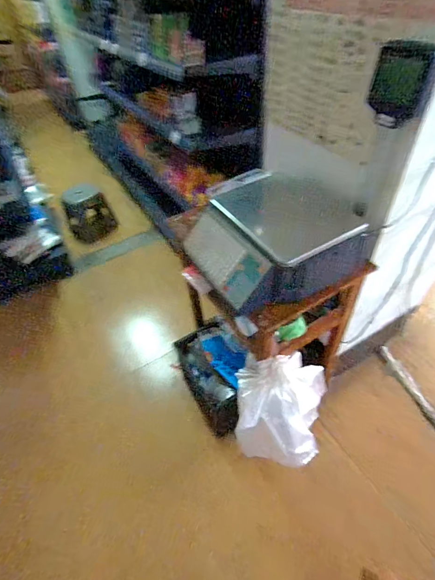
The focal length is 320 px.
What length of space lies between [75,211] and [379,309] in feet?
7.00

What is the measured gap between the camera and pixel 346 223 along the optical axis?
84.7 centimetres

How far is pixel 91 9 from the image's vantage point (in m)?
1.83

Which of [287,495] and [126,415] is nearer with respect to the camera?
[287,495]

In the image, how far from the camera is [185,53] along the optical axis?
45.22 inches

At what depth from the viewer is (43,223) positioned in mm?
2238

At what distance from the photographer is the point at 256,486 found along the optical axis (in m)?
1.26

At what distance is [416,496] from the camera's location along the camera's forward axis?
126.9 centimetres

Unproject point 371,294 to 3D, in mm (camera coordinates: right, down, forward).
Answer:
(501, 14, 1036)

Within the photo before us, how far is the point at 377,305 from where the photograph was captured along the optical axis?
3.707 ft

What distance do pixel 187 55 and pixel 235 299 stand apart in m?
0.97

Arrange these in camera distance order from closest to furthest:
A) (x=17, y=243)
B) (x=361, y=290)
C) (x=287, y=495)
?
(x=361, y=290)
(x=287, y=495)
(x=17, y=243)

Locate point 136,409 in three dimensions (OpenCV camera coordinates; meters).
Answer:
(-0.426, 0.632, 1.697)

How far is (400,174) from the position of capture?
0.69m

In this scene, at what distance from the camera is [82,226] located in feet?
7.86

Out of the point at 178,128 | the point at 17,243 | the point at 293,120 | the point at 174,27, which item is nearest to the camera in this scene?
the point at 293,120

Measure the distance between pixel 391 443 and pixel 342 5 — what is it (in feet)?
5.02

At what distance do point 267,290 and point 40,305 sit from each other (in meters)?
2.08

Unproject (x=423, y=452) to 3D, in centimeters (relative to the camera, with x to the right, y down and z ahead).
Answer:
(85.0, 67.1, 131.6)

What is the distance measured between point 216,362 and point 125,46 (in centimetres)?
153.3

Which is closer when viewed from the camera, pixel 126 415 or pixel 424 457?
pixel 424 457

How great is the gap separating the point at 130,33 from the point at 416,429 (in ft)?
7.04

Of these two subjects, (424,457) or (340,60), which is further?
(424,457)
